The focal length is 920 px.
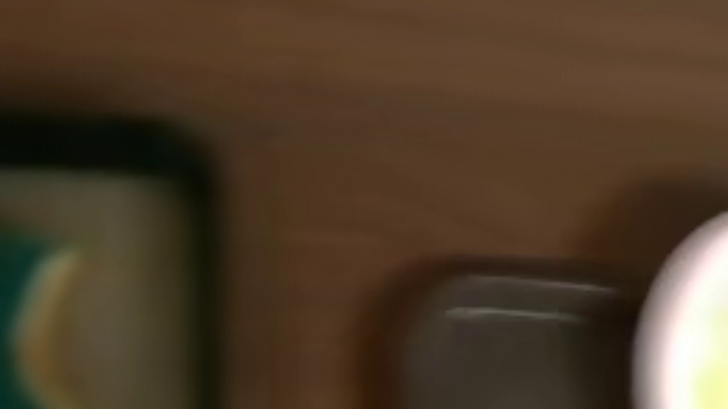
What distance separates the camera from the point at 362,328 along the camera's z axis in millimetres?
400

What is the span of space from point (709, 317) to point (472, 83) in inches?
6.49

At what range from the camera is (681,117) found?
491 millimetres

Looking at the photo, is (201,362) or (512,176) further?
(512,176)

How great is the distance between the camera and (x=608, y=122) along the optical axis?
47.7cm

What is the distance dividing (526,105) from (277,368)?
0.617 feet

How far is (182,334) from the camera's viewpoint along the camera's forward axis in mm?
377

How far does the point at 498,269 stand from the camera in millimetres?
418

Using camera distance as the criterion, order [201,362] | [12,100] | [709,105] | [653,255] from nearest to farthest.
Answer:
[201,362], [12,100], [653,255], [709,105]

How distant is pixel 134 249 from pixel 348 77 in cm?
13.5

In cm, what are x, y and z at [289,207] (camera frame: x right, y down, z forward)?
(-3.2, 0.2, 41.8)

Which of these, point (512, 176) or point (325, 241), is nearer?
point (325, 241)

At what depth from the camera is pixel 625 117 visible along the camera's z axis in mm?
482

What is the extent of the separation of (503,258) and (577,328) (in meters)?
0.048

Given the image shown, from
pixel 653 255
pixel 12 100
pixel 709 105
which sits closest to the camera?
pixel 12 100

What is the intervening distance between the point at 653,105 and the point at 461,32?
0.111m

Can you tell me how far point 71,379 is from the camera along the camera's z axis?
0.359 metres

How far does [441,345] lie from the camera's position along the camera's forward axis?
1.326 feet

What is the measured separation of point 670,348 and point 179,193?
8.79 inches

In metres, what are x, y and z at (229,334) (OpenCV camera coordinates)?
(-0.055, 0.055, 0.387)

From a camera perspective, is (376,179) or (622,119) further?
(622,119)

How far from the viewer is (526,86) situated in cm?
47.5

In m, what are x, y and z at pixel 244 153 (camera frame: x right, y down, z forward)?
(-0.052, -0.022, 0.425)
